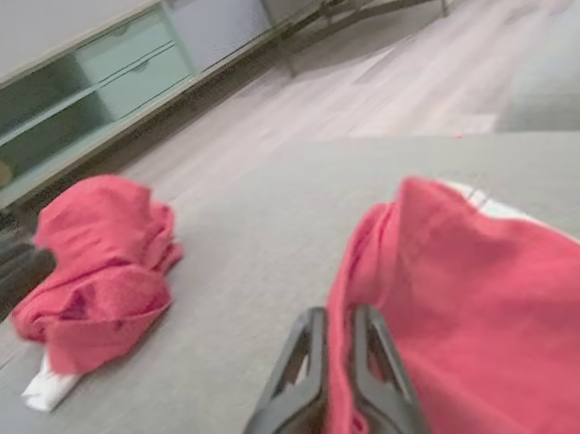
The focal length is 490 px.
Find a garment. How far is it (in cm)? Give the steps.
Position in the image: (89, 311)
Endpoints: (73, 374), (127, 180)
Apparent size = sqrt((127 - 73)**2 + (374 - 180)**2) = 201 px
Actual size ~ 15.4 cm
Depth = focal length * actual size / apparent size = 490 * 15.4 / 201 = 37.5 cm
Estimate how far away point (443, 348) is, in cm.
15.2
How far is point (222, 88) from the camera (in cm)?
258.7
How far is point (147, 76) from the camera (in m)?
2.067
